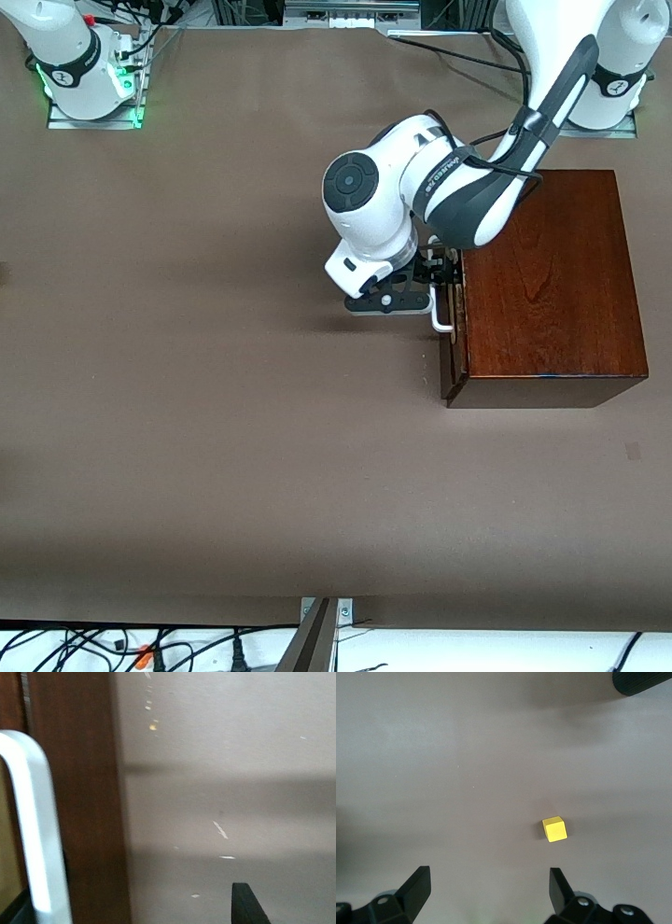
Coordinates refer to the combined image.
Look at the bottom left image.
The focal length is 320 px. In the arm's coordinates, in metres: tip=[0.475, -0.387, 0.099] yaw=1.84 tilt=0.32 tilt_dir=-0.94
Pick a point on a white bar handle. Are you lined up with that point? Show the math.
White bar handle: at (31, 841)
Spot straight below the gripper: (186, 820)
Gap right in the image ≈ -0.024 m
Gap up in the image ≈ 0.045 m (measured in the arm's xy plane; from this camera angle, the point appears below the landing spot)
Image right, in the arm's axes = (cos(yaw), sin(yaw)) = (cos(1.84), sin(1.84)) = (-0.266, 0.964)
Image up, in the arm's axes = (-sin(yaw), cos(yaw)) = (-0.964, -0.266)
Move = gap right · image right + gap up · image up = -0.024 · (-0.266, 0.964) + 0.045 · (-0.964, -0.266) = (-0.037, -0.035) m
New position = tip + move = (0.475, -0.387) + (-0.037, -0.035) = (0.438, -0.422) m
Length of the move = √((-0.037)² + (-0.035)²) = 0.051 m
Lined up (within 0.02 m)? 0.051 ≥ 0.02, so no
